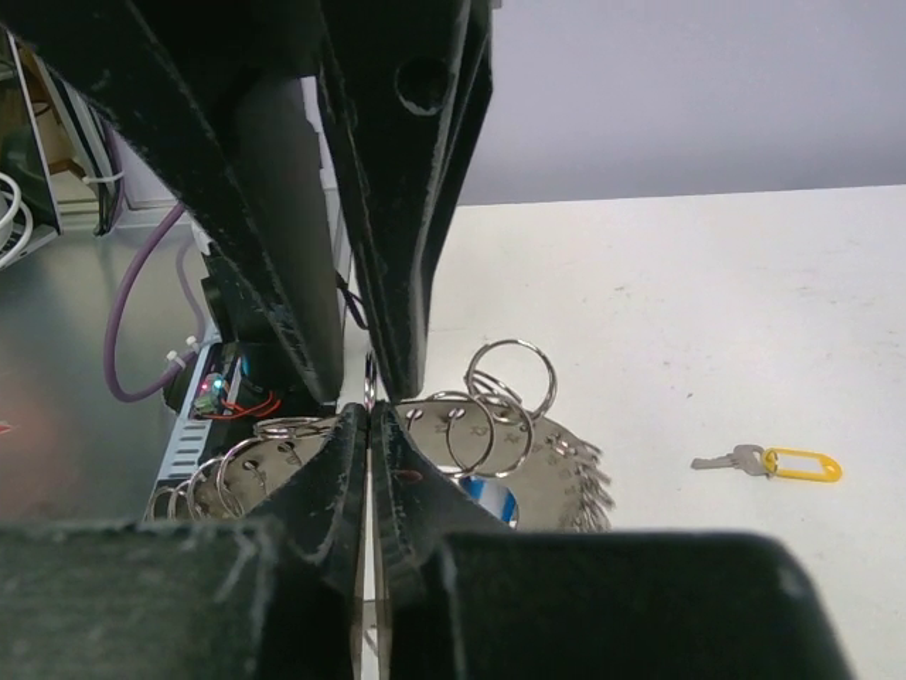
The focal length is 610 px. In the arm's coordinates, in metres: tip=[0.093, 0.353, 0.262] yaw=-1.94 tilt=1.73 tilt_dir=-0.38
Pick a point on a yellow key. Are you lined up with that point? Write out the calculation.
Yellow key: at (831, 471)
Going straight down, the gripper lands at: (371, 418)
Error right in the picture ≈ 0.284 m
Error up in the picture ≈ 0.147 m (measured in the arm's xy plane; from this camera angle, the point appears below the landing spot)
Picture right, in the arm's axes = (cos(yaw), sin(yaw)) = (cos(-1.94), sin(-1.94)) = (-0.361, -0.933)
Picture up, in the arm's axes = (-sin(yaw), cos(yaw)) = (0.933, -0.361)
Move = error right × picture right + error up × picture up = 0.284 × (-0.361, -0.933) + 0.147 × (0.933, -0.361) = (0.035, -0.318) m
New position = tip + move = (0.093, 0.353) + (0.035, -0.318) = (0.128, 0.035) m
Distance to move = √(0.035² + (-0.318)²) = 0.320 m
Lined up (within 0.02 m)? 0.320 ≥ 0.02, so no
